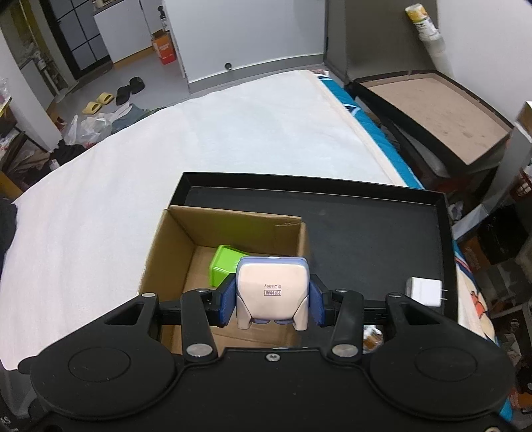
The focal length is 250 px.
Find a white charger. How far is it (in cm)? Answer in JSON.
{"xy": [424, 291], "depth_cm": 26.9}
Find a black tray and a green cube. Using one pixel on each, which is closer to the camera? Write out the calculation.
Black tray: at (382, 233), depth: about 33.1 cm
Green cube: at (222, 268), depth: about 26.8 cm
Compare the depths: 26.8 < 33.1
Closer: green cube
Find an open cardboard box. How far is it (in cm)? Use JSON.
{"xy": [173, 239], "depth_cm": 28.1}
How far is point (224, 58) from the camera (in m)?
1.27
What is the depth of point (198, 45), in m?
1.14
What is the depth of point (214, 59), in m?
1.26
